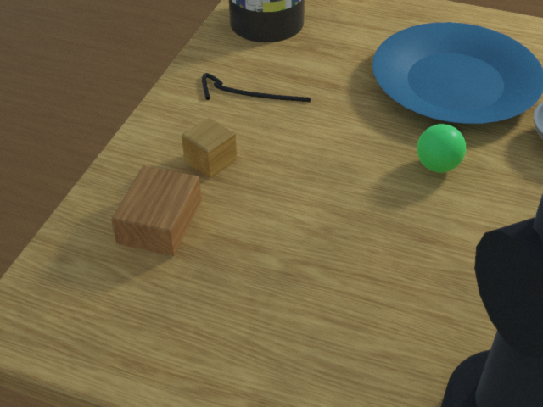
Between the plate near (458, 72) and the ball near (441, 148), what's the distance? Tell me briefly.
=> roughly 6.7 in
What distance separates the plate near (458, 72) from the camera? Tell me briefly.
=> Looks like 33.1 in.
Distance from the cube near (209, 147) to the spot at (226, 178)? Answer in a sentence.
=> My estimate is 1.5 in.
Could you estimate how far the spot at (226, 178) is from the camera? Answer in a sentence.
=> It's roughly 28.8 in from the lens.
How far do you reckon the spot at (441, 154) is from the spot at (464, 95)? Tell me briefly.
=> About 5.3 in.
What is the depth value of the ball near (441, 148)? Answer in a sentence.
=> Its depth is about 27.7 in.
Along the viewing direction, how far away is the cube near (209, 147)? Tell me briefly.
=> Approximately 27.9 in.
What's the spatial distance between the spot at (428, 99) and the spot at (511, 71)? Tell me briefly.
=> Estimated: 4.1 in.
